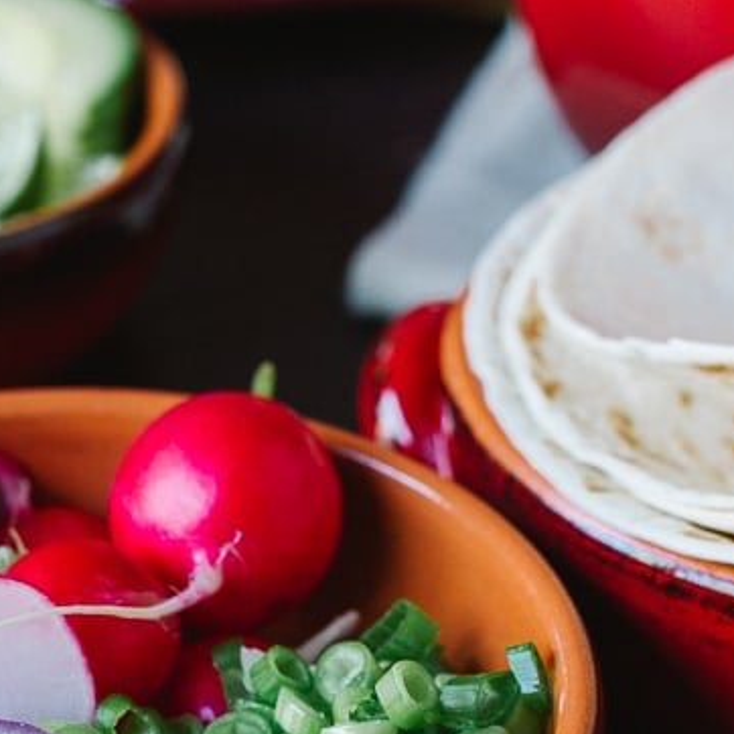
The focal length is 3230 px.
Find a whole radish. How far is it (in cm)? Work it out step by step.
Position in the image: (230, 505)
Opposite edges: (151, 422), (311, 591)
Apparent span = √((311 - 151)² + (591 - 422)²) = 233 px
Actual span ≈ 3.1 cm
Depth = focal length · actual span / apparent span = 3230 · 3.1 / 233 = 43.0 cm
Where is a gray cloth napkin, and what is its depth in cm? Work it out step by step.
Position in the image: (465, 183)
Opposite edges: (372, 315), (540, 74)
Apparent span = √((540 - 372)² + (315 - 74)²) = 294 px
Actual span ≈ 5.3 cm
Depth = focal length · actual span / apparent span = 3230 · 5.3 / 294 = 58.2 cm
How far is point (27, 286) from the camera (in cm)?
50.5
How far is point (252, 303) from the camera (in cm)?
56.7
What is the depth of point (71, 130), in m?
0.54
